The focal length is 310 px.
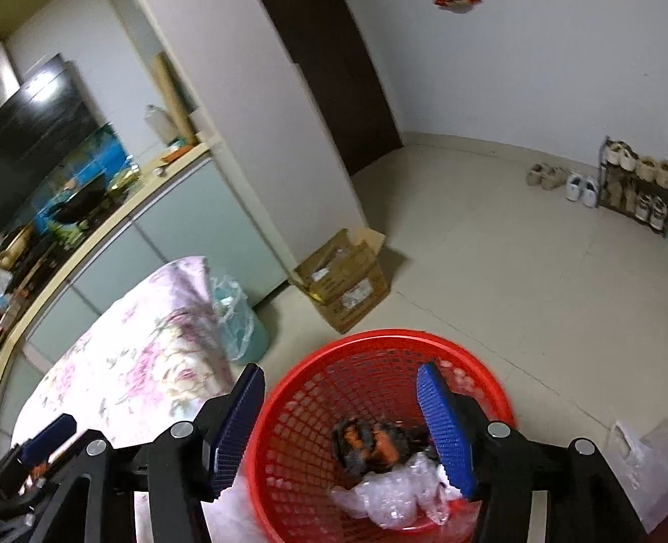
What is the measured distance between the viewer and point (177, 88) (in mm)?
872

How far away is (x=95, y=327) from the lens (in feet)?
1.60

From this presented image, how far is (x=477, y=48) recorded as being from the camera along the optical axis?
1.23 metres

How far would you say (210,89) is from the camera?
0.73m

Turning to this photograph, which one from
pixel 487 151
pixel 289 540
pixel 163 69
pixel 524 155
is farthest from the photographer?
pixel 487 151

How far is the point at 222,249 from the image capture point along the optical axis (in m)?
1.22

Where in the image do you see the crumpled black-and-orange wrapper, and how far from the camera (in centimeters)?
(369, 446), 27.7 centimeters

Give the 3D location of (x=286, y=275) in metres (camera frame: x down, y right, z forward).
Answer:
(0.015, -0.221, 1.451)

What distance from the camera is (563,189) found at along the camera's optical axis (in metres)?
1.21

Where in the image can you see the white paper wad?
(445,476)

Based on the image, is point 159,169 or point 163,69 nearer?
point 163,69

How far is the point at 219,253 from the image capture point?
1217 millimetres

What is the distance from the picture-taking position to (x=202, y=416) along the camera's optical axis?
8.0 centimetres

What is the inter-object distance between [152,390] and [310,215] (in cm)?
86.1

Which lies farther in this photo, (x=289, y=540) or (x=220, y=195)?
(x=220, y=195)

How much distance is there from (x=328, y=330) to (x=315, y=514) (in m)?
0.97

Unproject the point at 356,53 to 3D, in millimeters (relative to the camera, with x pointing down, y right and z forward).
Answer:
(-1501, 140, 1764)

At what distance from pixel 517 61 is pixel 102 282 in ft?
6.97

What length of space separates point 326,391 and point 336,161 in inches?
35.94
